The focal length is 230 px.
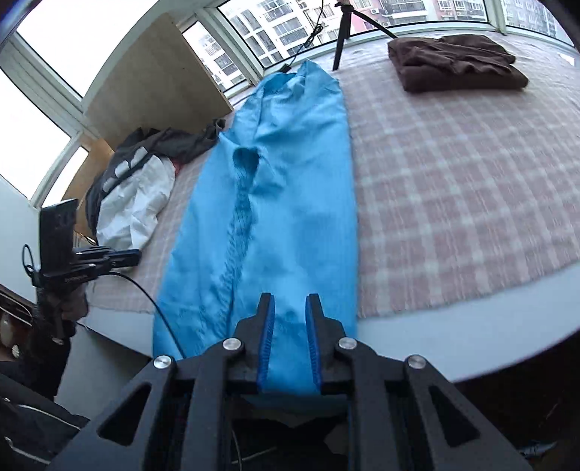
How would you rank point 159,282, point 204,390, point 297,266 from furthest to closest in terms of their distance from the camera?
1. point 159,282
2. point 297,266
3. point 204,390

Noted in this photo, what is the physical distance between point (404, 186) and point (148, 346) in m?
0.438

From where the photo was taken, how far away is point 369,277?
196 millimetres

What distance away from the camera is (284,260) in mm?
239

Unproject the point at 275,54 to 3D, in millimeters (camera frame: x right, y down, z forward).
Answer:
(-44, -566, 552)

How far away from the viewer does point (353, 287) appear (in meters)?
0.194

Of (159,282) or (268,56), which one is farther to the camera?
(268,56)

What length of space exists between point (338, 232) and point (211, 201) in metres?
0.214

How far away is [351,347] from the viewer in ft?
0.237

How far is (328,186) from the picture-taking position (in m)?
0.264

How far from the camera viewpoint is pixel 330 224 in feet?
0.792

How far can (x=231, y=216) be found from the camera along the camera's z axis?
12.06 inches

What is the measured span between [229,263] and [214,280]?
0.031 meters

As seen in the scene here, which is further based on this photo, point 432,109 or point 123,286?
point 123,286

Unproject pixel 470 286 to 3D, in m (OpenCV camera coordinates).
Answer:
(0.151, 0.042, 0.144)

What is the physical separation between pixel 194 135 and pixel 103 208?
0.308 m

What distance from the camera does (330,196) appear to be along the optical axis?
257 millimetres
